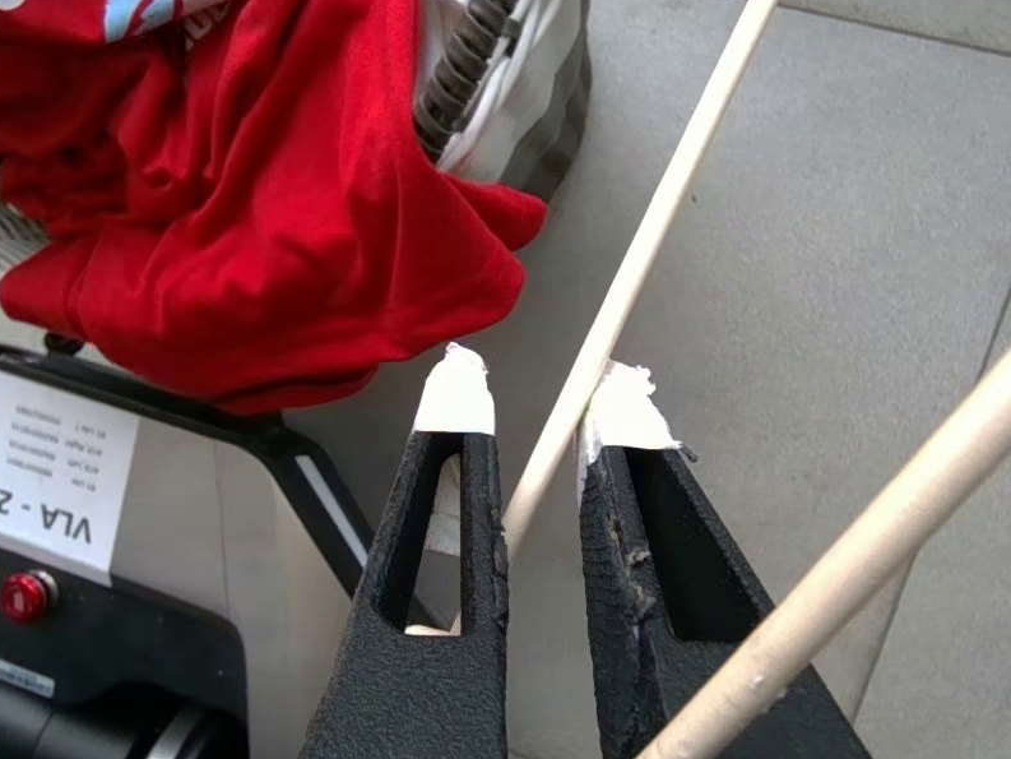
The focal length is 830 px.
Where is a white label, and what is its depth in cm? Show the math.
Pixel: (49, 440)
Edges: (29, 556), (60, 391)
Span in the image = √((60 − 29)² + (556 − 391)²) = 168 px
Physical span ≈ 9.4 cm
Distance from the camera = focal length × physical span / span in the image = 830 × 9.4 / 168 = 46.4 cm
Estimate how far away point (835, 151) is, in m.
0.575
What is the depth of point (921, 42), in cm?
55.4
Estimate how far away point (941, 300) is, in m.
0.569
